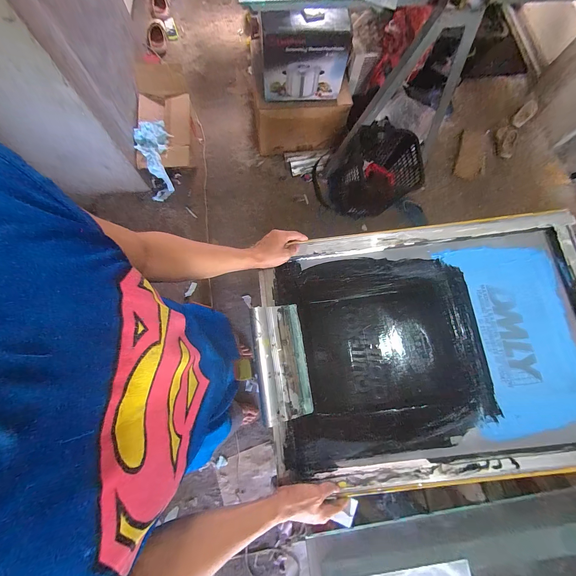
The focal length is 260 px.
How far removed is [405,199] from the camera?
5.081 feet

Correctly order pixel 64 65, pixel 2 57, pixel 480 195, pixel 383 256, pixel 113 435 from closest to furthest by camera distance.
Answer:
pixel 113 435
pixel 383 256
pixel 2 57
pixel 64 65
pixel 480 195

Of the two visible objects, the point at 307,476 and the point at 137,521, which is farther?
the point at 307,476

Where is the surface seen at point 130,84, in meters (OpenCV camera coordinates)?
(-0.839, -1.089, 1.393)

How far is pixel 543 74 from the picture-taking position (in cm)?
182.7

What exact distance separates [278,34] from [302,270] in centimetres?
124.3

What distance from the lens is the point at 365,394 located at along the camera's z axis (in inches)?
22.56

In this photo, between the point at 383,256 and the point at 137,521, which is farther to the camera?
the point at 383,256

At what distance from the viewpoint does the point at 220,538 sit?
389 millimetres

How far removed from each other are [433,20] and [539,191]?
1415 mm

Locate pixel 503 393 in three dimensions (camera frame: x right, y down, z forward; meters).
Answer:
(0.459, 0.225, 0.554)

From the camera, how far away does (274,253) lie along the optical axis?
0.562 m

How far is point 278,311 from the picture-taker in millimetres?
572

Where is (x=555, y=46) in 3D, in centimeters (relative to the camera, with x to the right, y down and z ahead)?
(176.9, -159.6, 172.4)

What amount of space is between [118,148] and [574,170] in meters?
2.720

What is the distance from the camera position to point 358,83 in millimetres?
1575

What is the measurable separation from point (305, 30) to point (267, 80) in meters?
0.257

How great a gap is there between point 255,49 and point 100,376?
205.8 centimetres

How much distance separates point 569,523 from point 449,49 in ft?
7.114

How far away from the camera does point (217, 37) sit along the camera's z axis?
1.904 metres

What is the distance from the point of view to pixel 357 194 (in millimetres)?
1598

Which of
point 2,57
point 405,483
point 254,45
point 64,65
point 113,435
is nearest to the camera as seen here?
point 113,435

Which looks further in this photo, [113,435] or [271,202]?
[271,202]
